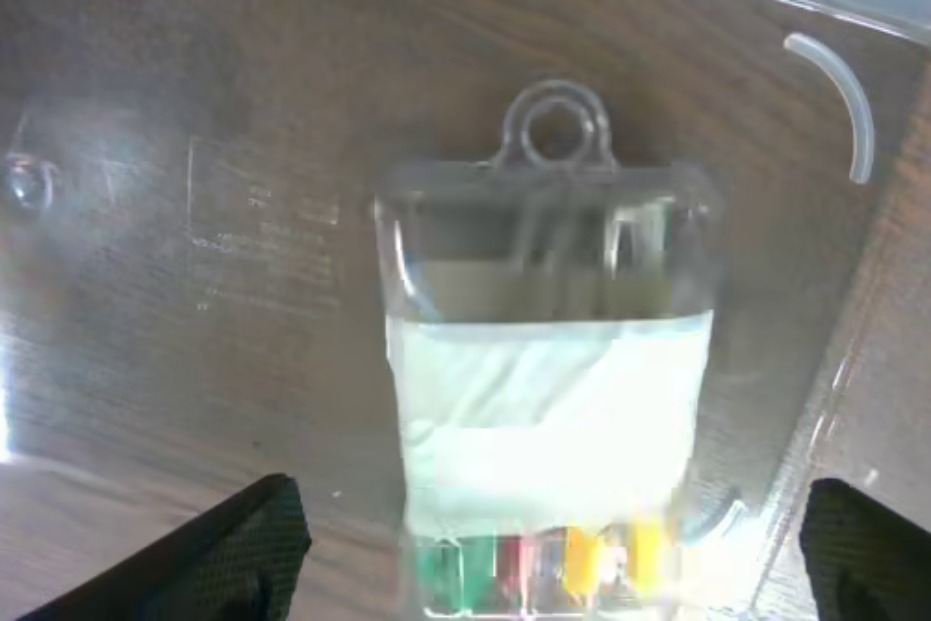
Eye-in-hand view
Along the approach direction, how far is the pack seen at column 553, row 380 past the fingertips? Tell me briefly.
Estimated 0.03 m.
